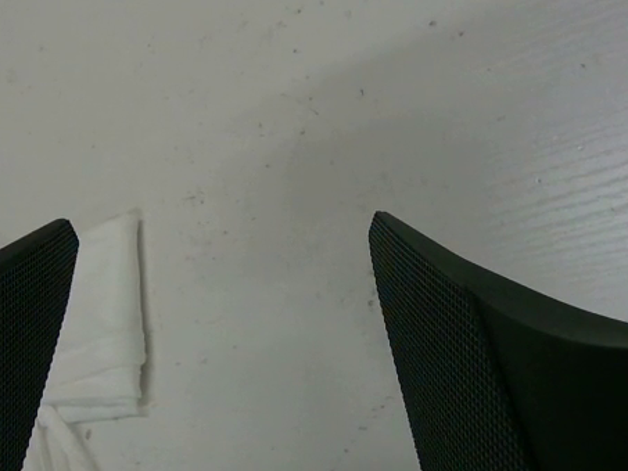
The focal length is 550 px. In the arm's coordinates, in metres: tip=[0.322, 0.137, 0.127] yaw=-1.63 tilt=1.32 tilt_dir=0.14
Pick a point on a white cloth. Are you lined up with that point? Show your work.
White cloth: at (93, 384)
Spot straight below the gripper: (386, 278)
Gap right in the picture ≈ -0.178 m
Gap up in the picture ≈ -0.041 m
Picture right, in the arm's axes = (cos(yaw), sin(yaw)) = (cos(-1.63), sin(-1.63)) = (-0.059, -0.998)
Picture up, in the arm's axes = (-sin(yaw), cos(yaw)) = (0.998, -0.059)
Move = gap right × picture right + gap up × picture up = -0.178 × (-0.059, -0.998) + (-0.041) × (0.998, -0.059) = (-0.030, 0.180) m
Goal = tip + move = (0.322, 0.137) + (-0.030, 0.180) = (0.292, 0.317) m
Distance to move = √((-0.030)² + 0.180²) = 0.182 m
Lined up (within 0.02 m)? 0.182 ≥ 0.02, so no
